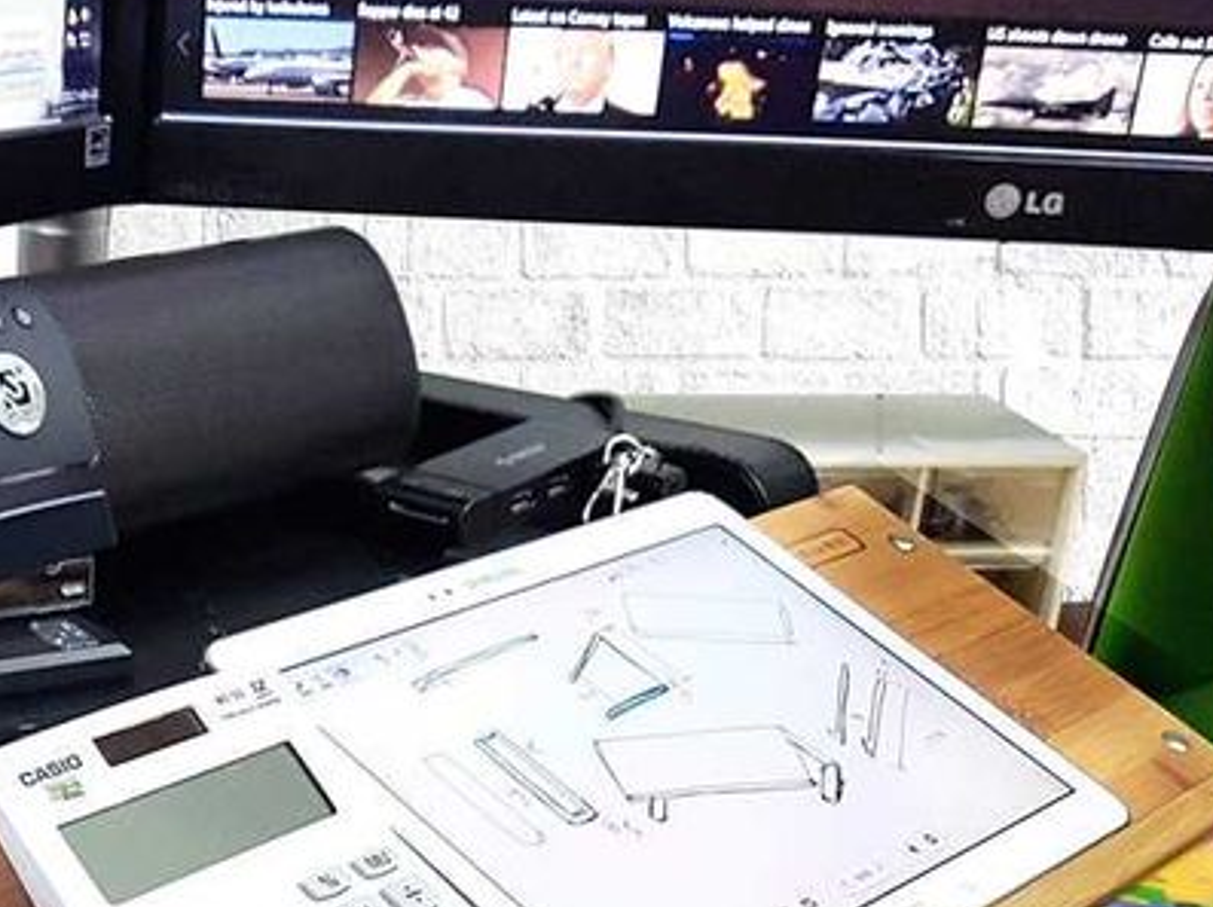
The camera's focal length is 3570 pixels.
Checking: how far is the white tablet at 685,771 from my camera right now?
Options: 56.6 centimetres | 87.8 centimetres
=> 87.8 centimetres
